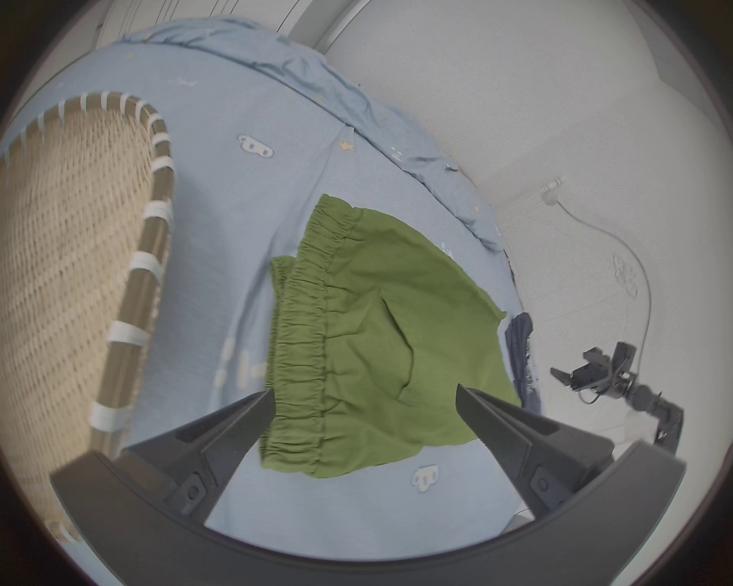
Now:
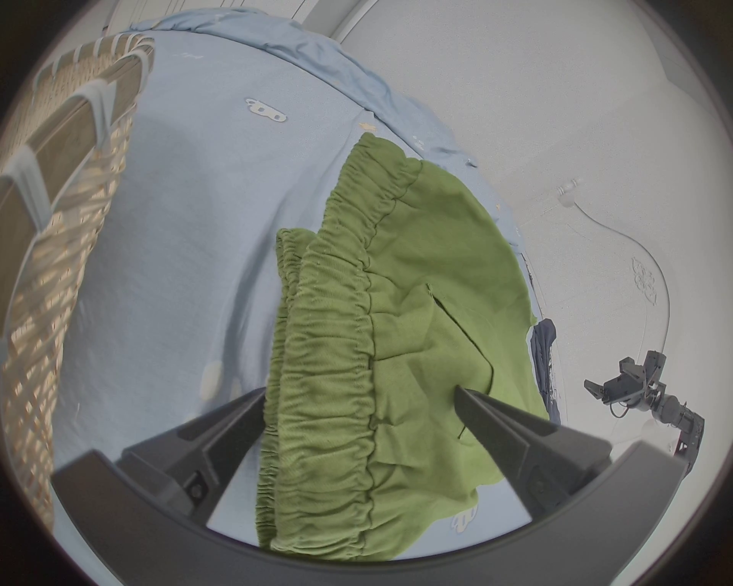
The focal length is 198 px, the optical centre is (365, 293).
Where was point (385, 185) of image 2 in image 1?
[336, 231]
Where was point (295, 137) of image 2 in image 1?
[281, 172]
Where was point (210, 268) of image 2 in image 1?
[229, 284]
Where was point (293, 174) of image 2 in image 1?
[280, 209]
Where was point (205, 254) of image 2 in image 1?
[225, 276]
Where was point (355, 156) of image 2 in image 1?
[315, 215]
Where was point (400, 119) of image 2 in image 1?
[379, 132]
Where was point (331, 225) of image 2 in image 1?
[300, 263]
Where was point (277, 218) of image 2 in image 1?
[271, 248]
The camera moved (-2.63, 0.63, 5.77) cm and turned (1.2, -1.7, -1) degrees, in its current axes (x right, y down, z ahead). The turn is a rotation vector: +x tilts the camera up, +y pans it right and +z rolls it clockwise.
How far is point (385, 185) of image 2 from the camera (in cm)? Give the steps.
Match in image 1: (336, 231)
Lens distortion: too large to triangulate
Depth by eye ~ 8.5 cm
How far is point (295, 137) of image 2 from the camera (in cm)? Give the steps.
Match in image 1: (281, 172)
Lens distortion: too large to triangulate
Depth by eye ~ 15.3 cm
